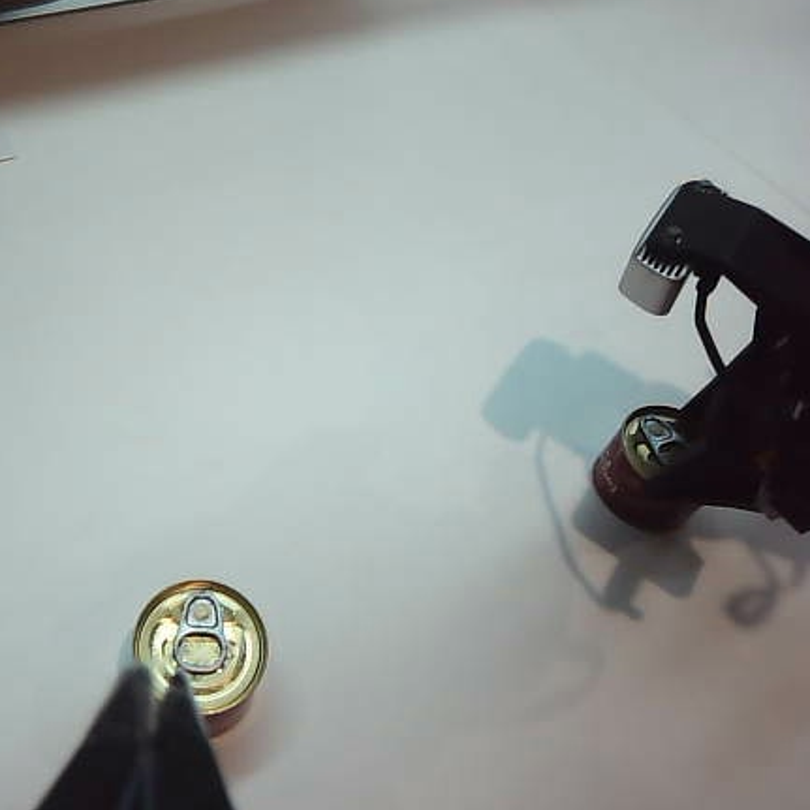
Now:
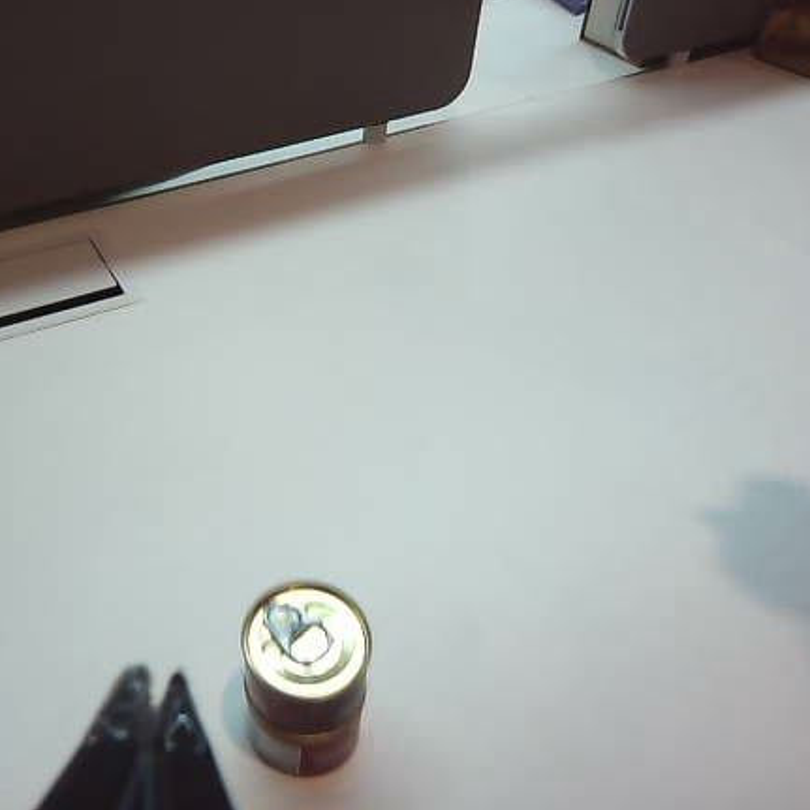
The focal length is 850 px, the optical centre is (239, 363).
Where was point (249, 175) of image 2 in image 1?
[139, 7]
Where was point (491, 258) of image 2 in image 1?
[407, 132]
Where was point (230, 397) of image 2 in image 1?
[116, 284]
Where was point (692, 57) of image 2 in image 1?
out of view
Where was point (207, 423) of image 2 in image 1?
[90, 315]
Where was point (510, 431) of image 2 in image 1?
[419, 336]
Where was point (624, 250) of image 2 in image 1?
[544, 133]
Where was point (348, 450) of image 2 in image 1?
[248, 352]
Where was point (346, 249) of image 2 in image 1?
[251, 109]
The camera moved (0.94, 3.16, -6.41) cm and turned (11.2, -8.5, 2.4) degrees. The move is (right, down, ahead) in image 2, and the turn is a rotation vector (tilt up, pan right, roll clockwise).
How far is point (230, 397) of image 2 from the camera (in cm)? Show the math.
Same point in image 1: (116, 284)
Lens distortion: small
Without the rotation = (116, 284) rotated by (-11.2, 8.5, -2.4) degrees = (244, 453)
Parallax in y = 453 - 397 = 56 px
Pixels from centre = 453 - 363 = 90 px
Depth = (focal length * move down - pixels from centre * move ahead) / parallax = (850 * 3.16 - 90 * (-6.41)) / 56 = (2686 - (-576.9)) / 56 = 3262.9 / 56 = 58.3 cm
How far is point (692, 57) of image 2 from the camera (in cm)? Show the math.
Same point in image 1: out of view, so can't triangulate
Estimated depth ~ 100.3 cm
